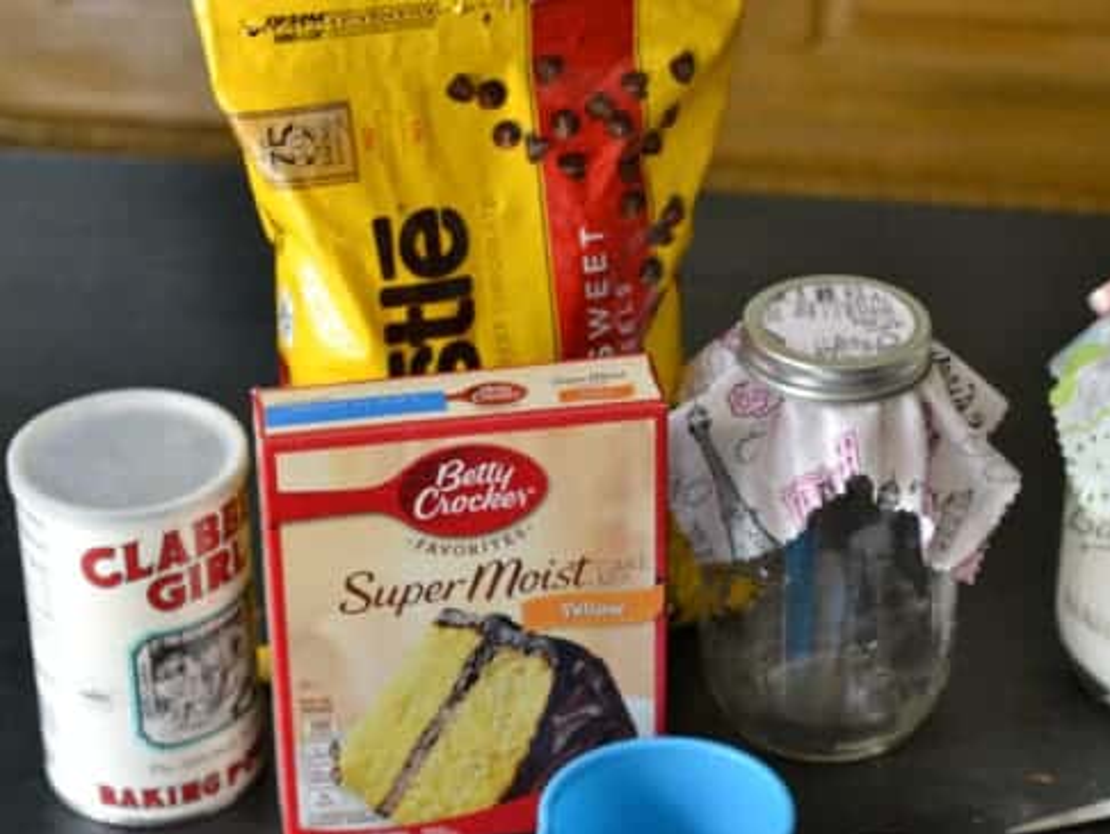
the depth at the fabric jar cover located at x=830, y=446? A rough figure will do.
around 1.32 meters
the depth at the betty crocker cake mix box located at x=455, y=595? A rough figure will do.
around 1.32 meters
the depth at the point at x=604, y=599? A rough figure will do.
around 1.34 meters
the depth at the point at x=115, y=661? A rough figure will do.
around 1.32 meters
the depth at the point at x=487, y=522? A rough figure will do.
around 1.31 meters
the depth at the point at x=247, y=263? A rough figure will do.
around 1.65 meters
